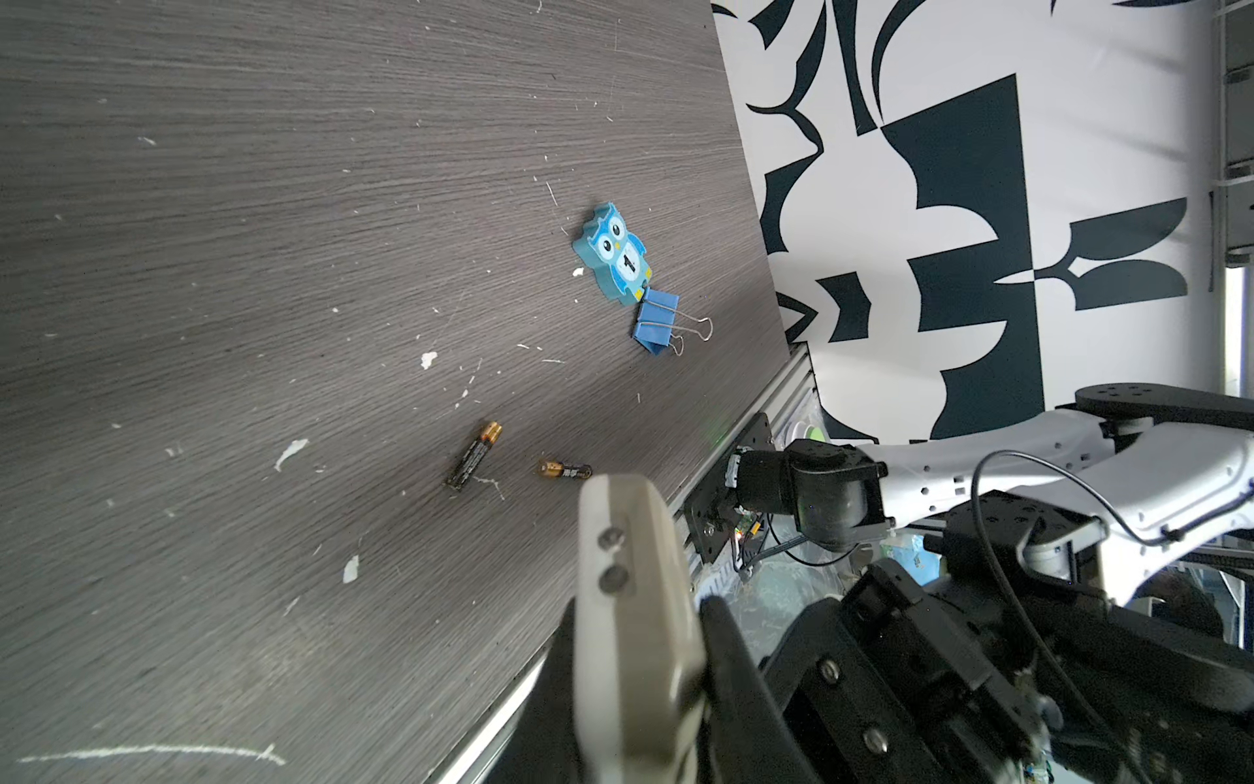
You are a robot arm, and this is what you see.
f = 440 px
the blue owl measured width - 7.1 cm
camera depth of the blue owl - 35.2 cm
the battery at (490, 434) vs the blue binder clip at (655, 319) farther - the blue binder clip
